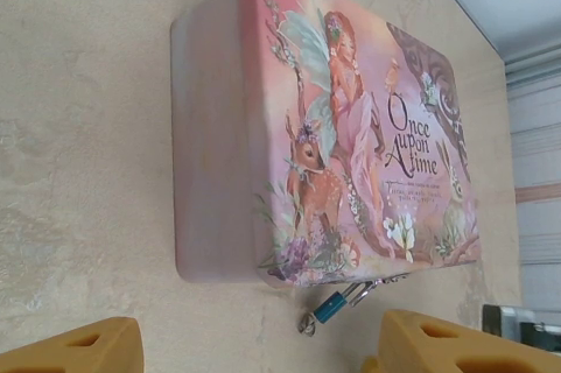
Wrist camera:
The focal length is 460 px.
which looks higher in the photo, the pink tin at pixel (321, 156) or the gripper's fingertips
The pink tin at pixel (321, 156) is higher in the photo.
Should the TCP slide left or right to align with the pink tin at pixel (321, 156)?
I'm going with right.
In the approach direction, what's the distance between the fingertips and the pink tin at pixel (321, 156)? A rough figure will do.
About 6 inches along the axis.
